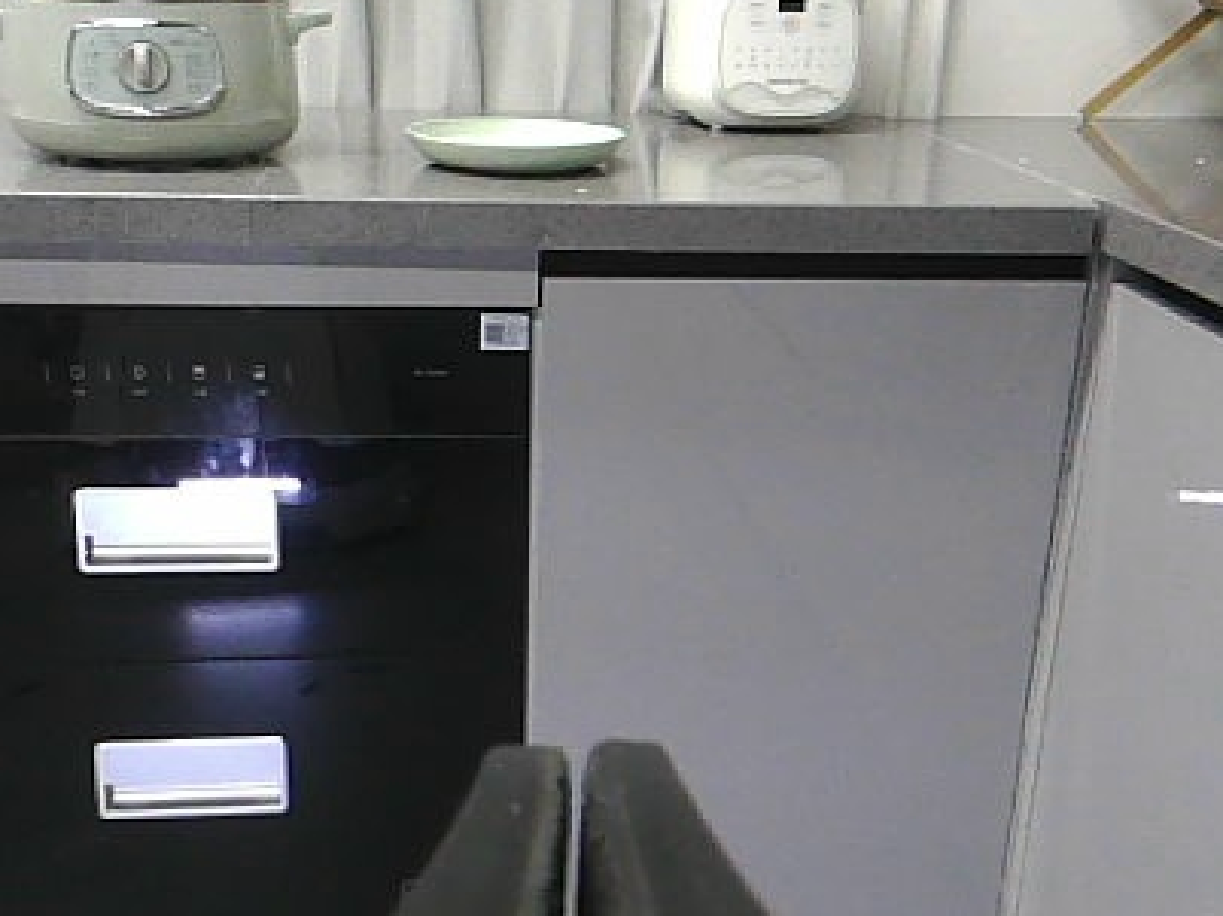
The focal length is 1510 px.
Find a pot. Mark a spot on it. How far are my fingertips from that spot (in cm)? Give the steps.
Where the fingertips would meet: pixel (581, 859), depth: about 12.0 cm
Pot: pixel (104, 77), depth: about 119.5 cm
Ahead = object depth - fingertip depth = 119.5 - 12.0 = 107.5 cm
Right of the fingertips: about -37.5 cm
Down from the fingertips: about -35.1 cm
Straight-line distance = sqrt(ahead^2 + right^2 + down^2) = sqrt(107.5^2 + (-37.5)^2 + (-35.1)^2) = 119.1 cm
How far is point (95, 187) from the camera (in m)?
1.172
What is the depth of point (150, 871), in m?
1.370
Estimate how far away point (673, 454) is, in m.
1.268
